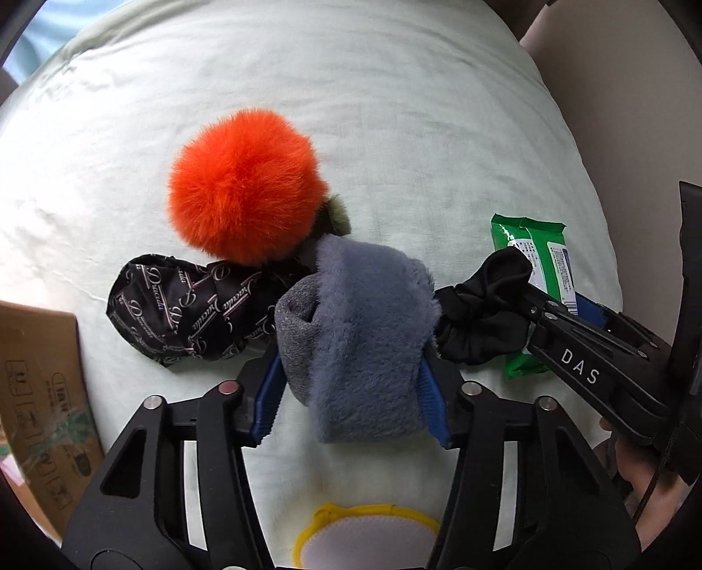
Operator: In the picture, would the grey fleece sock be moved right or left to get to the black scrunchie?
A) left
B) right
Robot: B) right
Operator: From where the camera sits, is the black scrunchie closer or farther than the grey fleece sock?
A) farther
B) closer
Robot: A) farther
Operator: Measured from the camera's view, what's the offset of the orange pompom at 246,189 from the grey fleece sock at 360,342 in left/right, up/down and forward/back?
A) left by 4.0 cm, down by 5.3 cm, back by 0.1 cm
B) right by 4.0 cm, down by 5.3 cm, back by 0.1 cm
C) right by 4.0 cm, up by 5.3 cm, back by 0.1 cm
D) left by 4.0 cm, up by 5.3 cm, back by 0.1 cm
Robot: D) left by 4.0 cm, up by 5.3 cm, back by 0.1 cm
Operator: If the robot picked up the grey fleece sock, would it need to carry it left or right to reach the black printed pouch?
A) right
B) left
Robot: B) left
